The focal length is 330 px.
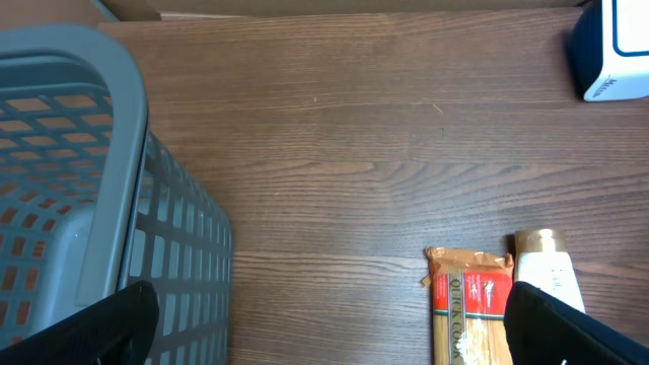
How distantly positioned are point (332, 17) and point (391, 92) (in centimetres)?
16.7

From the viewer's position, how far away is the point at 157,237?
0.733 feet

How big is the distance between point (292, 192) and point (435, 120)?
8.62 inches

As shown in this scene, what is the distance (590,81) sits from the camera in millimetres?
415

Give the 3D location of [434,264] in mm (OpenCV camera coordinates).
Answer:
(125, 93, 379)

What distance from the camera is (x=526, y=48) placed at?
0.473 m

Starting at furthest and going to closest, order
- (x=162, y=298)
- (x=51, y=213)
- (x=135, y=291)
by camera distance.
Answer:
(x=51, y=213) → (x=162, y=298) → (x=135, y=291)

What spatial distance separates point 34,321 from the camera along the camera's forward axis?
0.385m

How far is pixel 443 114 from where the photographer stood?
0.454 m

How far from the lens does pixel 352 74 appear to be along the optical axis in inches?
19.18

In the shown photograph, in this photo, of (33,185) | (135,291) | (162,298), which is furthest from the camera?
(33,185)

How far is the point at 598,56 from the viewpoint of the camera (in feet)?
1.305

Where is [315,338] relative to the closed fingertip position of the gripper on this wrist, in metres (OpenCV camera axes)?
(-0.011, 0.147, 0.288)

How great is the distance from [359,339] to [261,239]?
0.169 meters

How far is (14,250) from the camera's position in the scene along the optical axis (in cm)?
36.7

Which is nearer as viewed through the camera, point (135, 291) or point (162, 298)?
point (135, 291)

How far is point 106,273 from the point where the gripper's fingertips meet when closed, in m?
0.104

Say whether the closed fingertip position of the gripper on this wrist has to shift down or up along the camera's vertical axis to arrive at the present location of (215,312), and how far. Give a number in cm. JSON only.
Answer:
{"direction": "down", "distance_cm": 9.7}

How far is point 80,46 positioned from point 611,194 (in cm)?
54.3

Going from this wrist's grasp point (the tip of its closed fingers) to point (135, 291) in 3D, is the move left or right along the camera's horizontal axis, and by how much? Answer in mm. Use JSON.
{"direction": "left", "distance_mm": 52}

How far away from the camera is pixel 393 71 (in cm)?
48.2

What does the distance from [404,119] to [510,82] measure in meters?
0.160

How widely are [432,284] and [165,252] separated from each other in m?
0.286

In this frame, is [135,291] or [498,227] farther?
[498,227]

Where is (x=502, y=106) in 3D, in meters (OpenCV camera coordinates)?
(0.241, -0.105, 0.449)

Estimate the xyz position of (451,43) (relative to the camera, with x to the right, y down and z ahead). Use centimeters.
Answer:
(18.7, -20.9, 48.8)

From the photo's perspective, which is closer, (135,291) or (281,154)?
(135,291)
